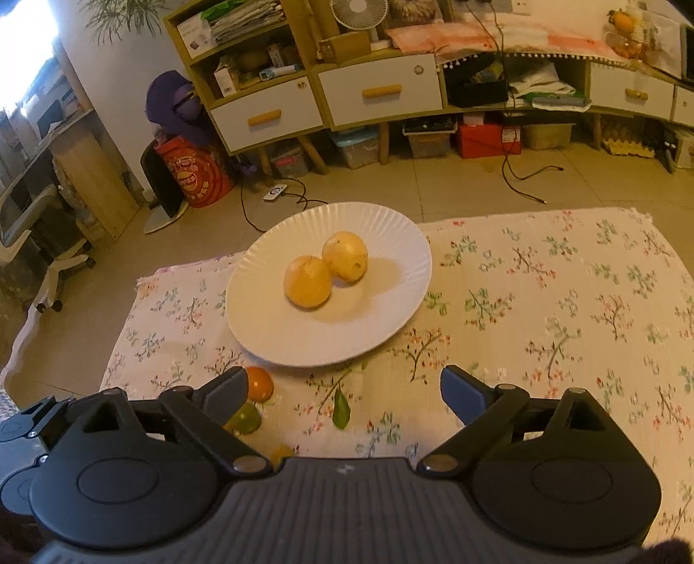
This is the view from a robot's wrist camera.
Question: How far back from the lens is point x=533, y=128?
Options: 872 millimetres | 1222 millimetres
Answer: 872 millimetres

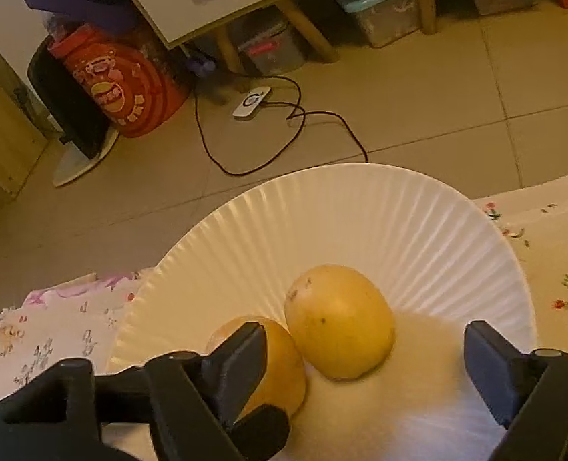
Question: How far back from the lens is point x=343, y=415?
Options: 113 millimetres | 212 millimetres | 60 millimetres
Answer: 212 millimetres

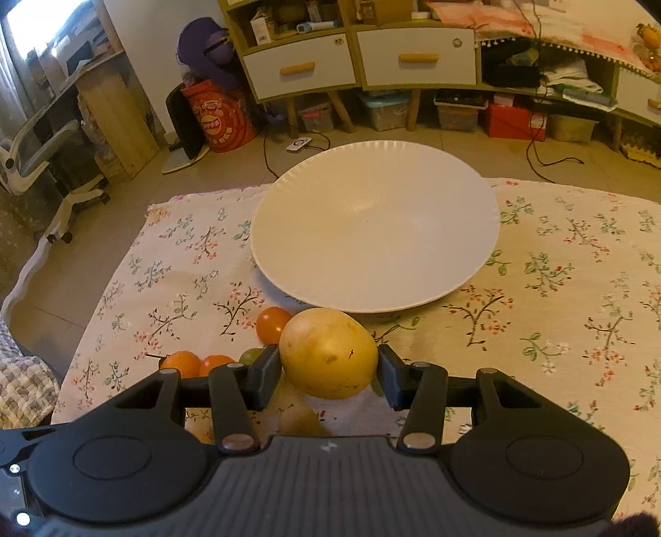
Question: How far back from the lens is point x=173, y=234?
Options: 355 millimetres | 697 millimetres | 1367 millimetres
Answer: 355 millimetres

